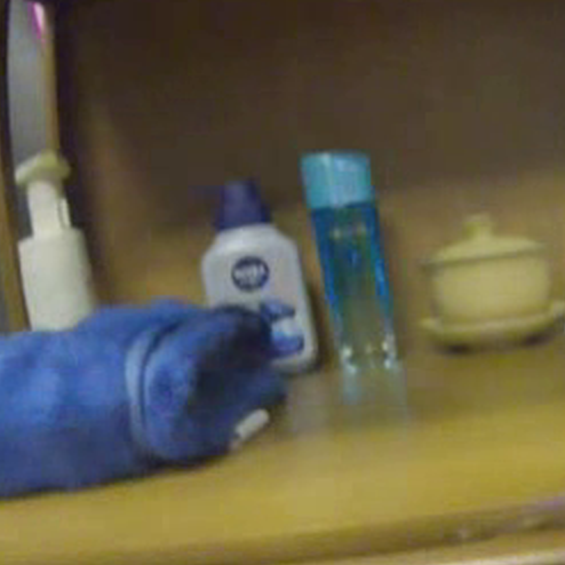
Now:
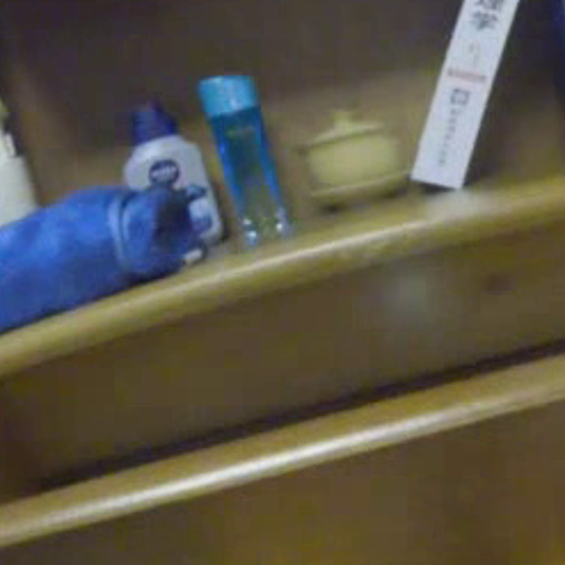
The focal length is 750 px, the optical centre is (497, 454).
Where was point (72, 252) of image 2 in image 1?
[68, 416]
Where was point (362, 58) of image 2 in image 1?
[516, 145]
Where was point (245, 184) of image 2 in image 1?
[349, 301]
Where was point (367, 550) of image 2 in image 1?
moved
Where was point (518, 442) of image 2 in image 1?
moved
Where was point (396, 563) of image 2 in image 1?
moved
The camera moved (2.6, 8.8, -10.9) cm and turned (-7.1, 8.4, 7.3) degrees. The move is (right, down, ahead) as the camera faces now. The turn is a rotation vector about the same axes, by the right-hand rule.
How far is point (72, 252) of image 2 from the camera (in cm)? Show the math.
Same point in image 1: (68, 416)
Lens distortion: too large to triangulate
Estimated depth: about 30.0 cm
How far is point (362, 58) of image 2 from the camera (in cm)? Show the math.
Same point in image 1: (516, 145)
Lens distortion: too large to triangulate
Estimated depth: about 53.1 cm
